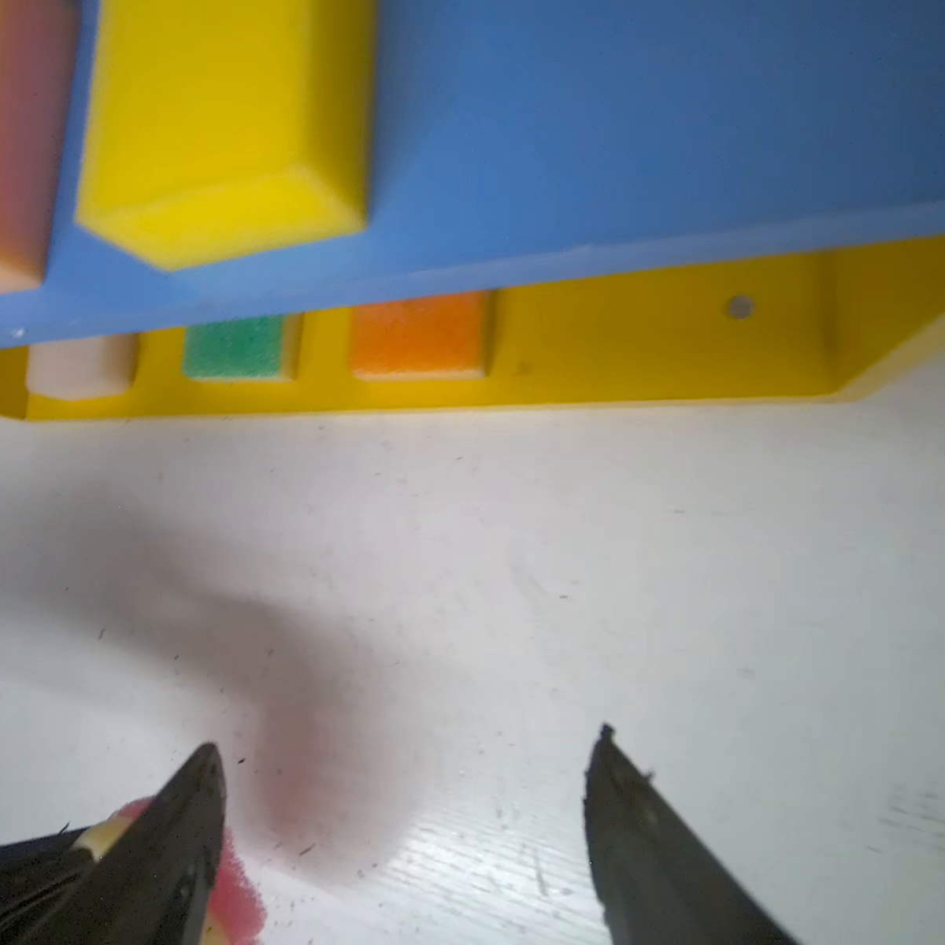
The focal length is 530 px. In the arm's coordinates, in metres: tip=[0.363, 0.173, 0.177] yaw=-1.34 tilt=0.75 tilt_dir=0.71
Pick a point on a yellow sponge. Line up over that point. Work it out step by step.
Yellow sponge: at (227, 135)
Where the gripper would land: (544, 645)
Error right in the picture: about -0.035 m
Error up in the picture: about 0.121 m
Picture right, in the arm's axes = (cos(yaw), sin(yaw)) = (cos(-1.34), sin(-1.34)) = (0.229, -0.973)
Picture up, in the arm's axes = (-sin(yaw), cos(yaw)) = (0.973, 0.229)
Move = error right * picture right + error up * picture up = -0.035 * (0.229, -0.973) + 0.121 * (0.973, 0.229) = (0.110, 0.062) m
Goal = tip + move = (0.363, 0.173) + (0.110, 0.062) = (0.473, 0.235) m
Length of the move = sqrt(0.110^2 + 0.062^2) = 0.126 m
Lined up before the move (within 0.02 m)? 0.126 >= 0.02, so no
